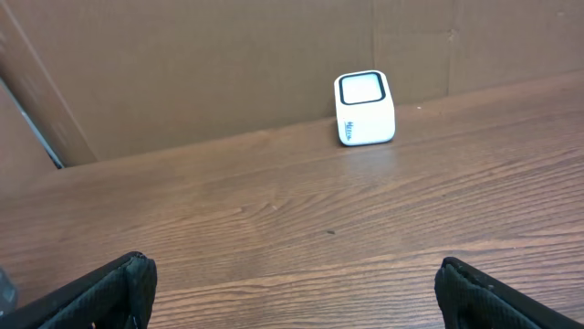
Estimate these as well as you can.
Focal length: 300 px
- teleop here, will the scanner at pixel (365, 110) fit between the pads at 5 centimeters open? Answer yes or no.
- No
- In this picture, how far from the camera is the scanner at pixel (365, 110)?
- The scanner at pixel (365, 110) is at a depth of 47.0 centimeters.
